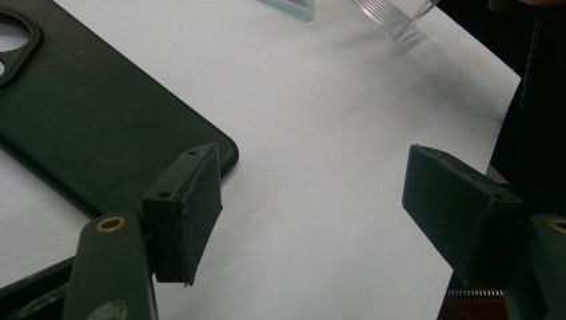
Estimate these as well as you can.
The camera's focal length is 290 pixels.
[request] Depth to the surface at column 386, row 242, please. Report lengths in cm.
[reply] Roughly 19.2 cm from the viewpoint.
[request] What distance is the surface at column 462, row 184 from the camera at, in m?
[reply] Roughly 0.077 m.
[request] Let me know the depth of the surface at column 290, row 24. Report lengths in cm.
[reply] 28.4 cm.
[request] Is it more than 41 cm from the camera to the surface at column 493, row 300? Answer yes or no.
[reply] no
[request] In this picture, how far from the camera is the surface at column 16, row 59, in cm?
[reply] Depth: 14.1 cm.
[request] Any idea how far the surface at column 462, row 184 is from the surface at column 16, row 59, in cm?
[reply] Roughly 19.8 cm in a straight line.
